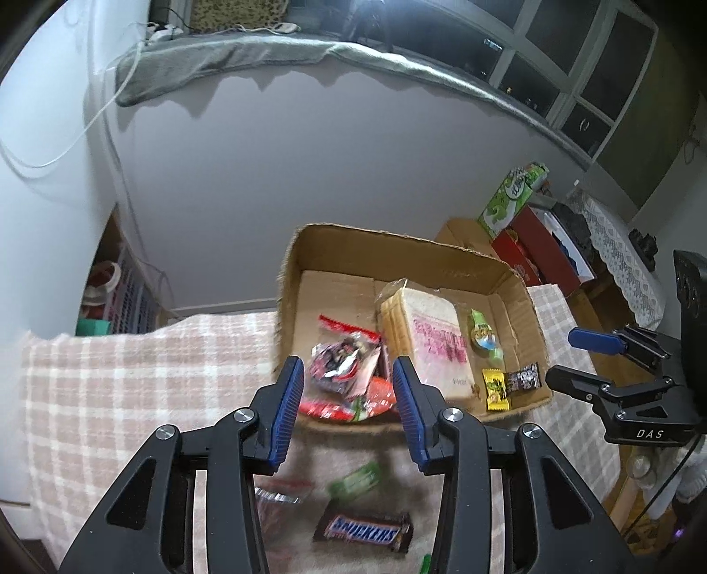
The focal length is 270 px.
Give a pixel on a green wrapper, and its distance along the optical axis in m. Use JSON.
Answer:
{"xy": [356, 481], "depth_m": 0.181}

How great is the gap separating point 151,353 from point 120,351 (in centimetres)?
3.6

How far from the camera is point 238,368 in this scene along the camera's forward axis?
0.214 meters

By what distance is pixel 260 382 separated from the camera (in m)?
0.212

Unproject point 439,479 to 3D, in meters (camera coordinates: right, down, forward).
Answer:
(0.082, 0.169, 0.195)

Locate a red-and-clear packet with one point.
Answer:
(276, 497)

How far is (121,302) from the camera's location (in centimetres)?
50.7

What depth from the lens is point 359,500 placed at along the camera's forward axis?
174 millimetres

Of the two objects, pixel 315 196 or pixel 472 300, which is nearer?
pixel 472 300

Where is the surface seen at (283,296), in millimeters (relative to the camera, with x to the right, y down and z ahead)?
(-49, 2, 202)

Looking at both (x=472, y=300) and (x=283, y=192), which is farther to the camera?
(x=283, y=192)

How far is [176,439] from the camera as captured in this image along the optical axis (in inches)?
2.39

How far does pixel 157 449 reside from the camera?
2.14 inches

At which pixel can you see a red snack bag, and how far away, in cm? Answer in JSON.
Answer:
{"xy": [344, 367], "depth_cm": 20.1}

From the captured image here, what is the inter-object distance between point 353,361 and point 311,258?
113 mm

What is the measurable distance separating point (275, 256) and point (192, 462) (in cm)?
75.8

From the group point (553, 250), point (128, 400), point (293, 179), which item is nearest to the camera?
point (128, 400)

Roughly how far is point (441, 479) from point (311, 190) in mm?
616

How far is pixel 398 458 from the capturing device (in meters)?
0.202

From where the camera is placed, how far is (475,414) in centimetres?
22.7
